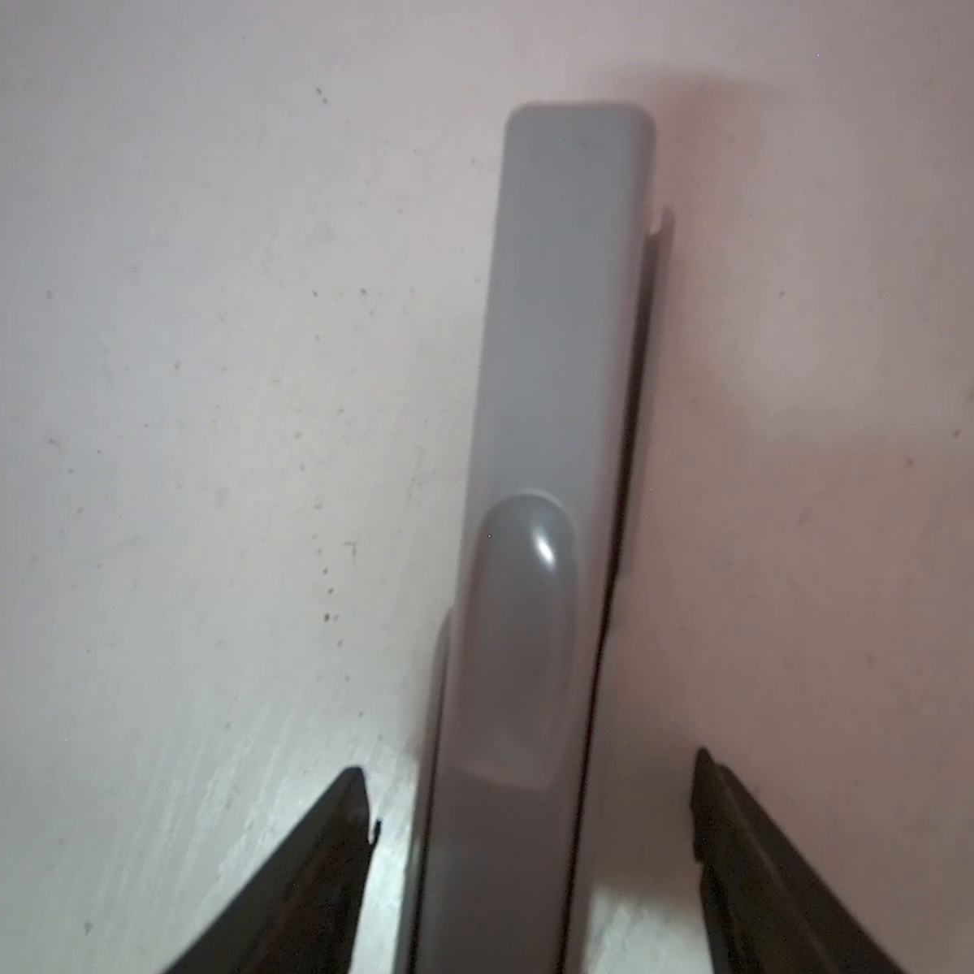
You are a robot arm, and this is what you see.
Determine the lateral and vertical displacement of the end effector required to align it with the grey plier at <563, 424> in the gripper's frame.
left: 0.3 centimeters, then up: 6.1 centimeters
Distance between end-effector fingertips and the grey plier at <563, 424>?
6.2 centimeters
